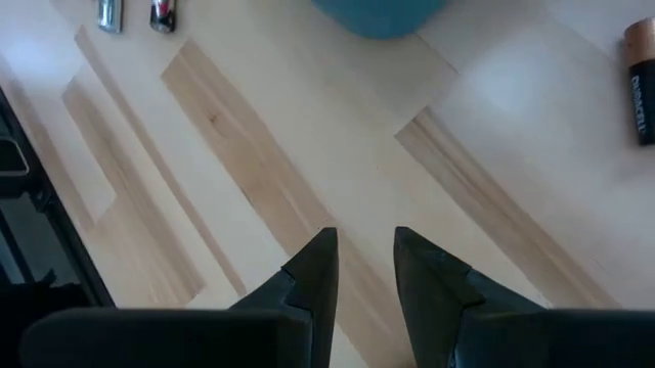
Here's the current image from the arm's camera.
Quick one: down or up in the image to get the gripper lined up with the dark duracell battery at 636,46?

Up

Does a forward translation of 13 centimeters leave the gripper's fingertips short of the point level with the darker teal bin at 376,18? Write 1 for yes and 0 for no.

0

Considering only down and up in the image, which one backs the gripper off from the silver-and-black battery at 167,27?

Down

Is the robot's gripper left of the dark duracell battery at 636,46 in this frame? Write 1 for yes and 0 for no.

1

